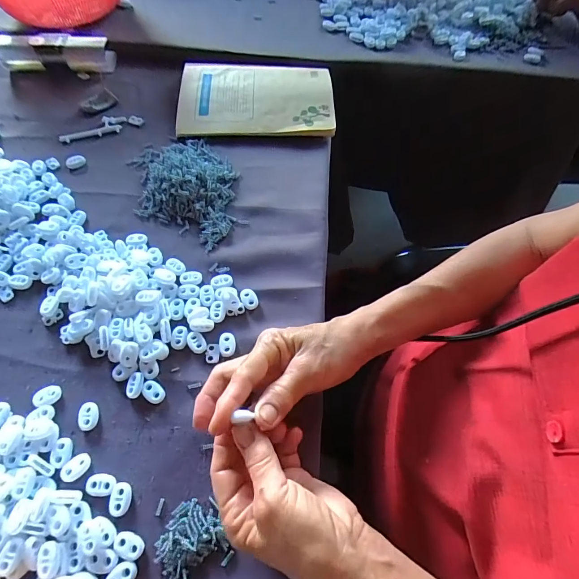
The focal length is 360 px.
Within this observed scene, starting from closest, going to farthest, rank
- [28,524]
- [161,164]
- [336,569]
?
1. [336,569]
2. [28,524]
3. [161,164]

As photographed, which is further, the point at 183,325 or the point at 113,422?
the point at 183,325

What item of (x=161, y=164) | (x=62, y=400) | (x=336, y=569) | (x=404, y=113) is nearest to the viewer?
(x=336, y=569)

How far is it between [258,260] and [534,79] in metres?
0.516

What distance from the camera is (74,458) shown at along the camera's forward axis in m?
0.292

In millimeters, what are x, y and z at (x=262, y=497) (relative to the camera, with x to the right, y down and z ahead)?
(-16, 123, 212)

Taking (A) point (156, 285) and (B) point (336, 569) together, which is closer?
(B) point (336, 569)

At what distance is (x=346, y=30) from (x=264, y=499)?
65.8cm

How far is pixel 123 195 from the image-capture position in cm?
43.1

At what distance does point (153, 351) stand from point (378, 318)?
0.201 meters

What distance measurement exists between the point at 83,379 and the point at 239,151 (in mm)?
319

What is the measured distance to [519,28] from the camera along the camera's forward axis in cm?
58.9

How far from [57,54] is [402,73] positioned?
50.0cm

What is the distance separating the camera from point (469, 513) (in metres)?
0.246

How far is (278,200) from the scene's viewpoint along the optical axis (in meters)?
0.429

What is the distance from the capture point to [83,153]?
0.460m

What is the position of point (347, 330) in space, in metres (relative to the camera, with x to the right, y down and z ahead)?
(0.045, 0.032, 0.279)

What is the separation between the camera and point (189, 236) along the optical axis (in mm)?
401

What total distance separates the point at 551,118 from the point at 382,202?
0.528 metres

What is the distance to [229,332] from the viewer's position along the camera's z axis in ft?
1.132

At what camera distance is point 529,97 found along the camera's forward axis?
0.563m

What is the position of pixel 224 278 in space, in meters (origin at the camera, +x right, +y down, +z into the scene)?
(-0.066, -0.012, 0.369)
